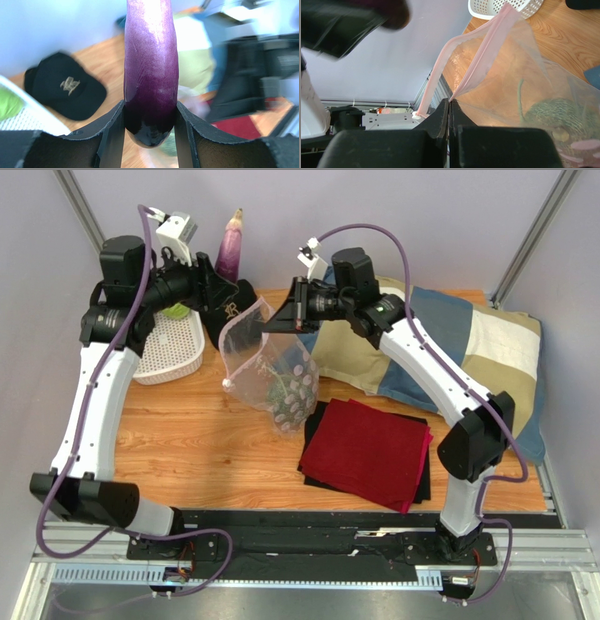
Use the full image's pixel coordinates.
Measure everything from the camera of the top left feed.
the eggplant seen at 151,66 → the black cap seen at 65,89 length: 42.9 cm
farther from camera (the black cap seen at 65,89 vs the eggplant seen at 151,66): the black cap
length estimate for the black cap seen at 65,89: 22.2 cm
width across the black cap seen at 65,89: 15.7 cm
